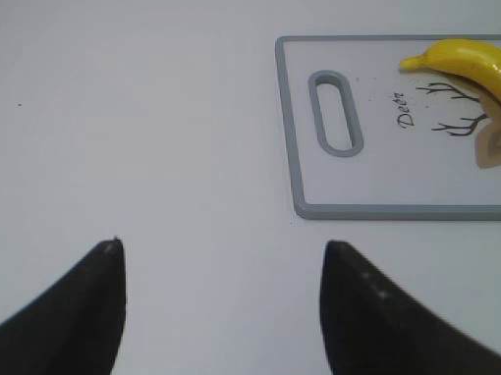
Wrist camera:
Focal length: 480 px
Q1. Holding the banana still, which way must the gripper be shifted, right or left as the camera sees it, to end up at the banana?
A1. right

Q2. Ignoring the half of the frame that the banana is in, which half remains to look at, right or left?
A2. left

